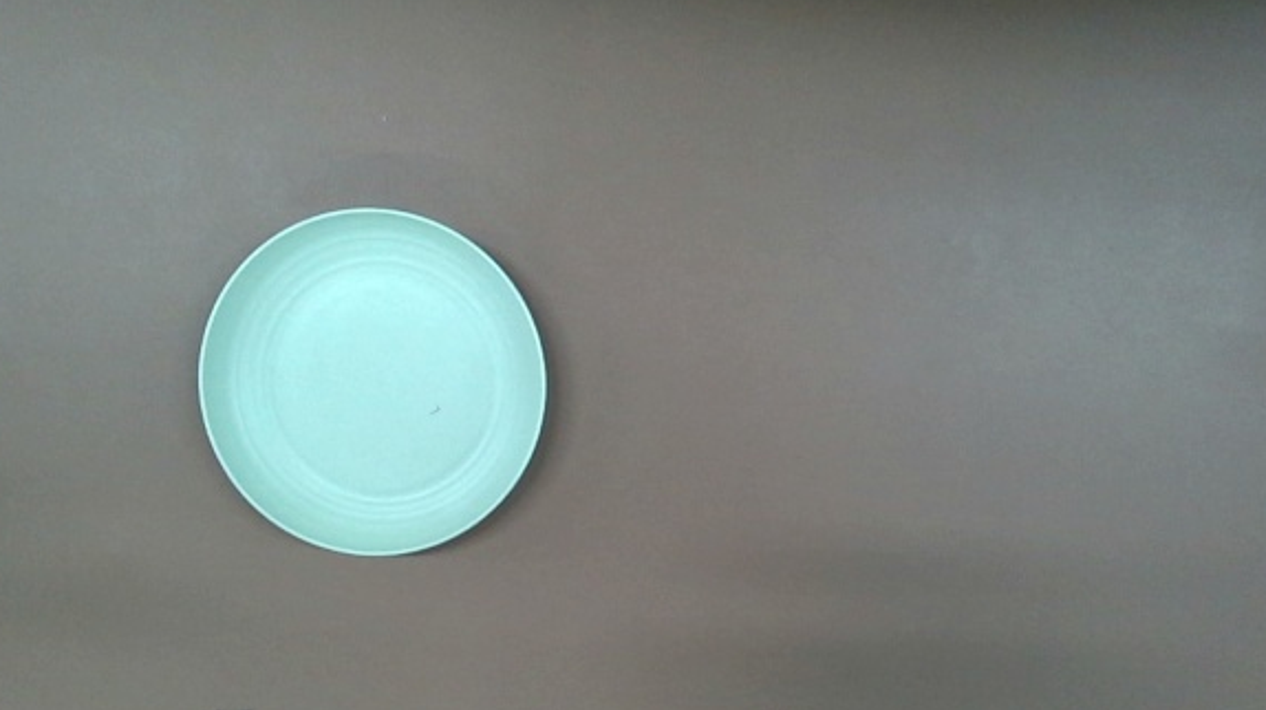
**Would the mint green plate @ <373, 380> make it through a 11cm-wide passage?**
no

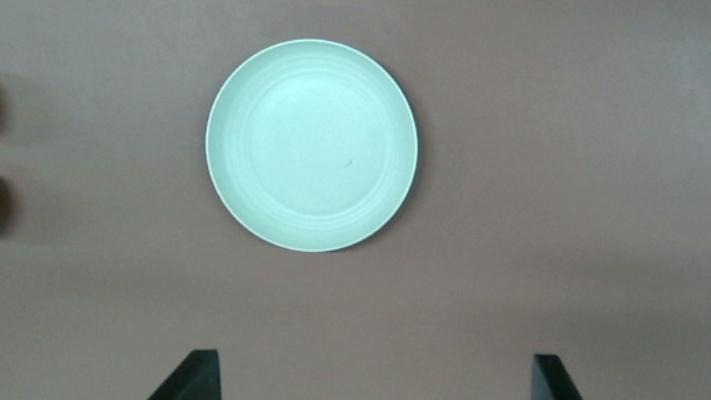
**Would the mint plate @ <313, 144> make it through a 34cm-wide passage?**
yes

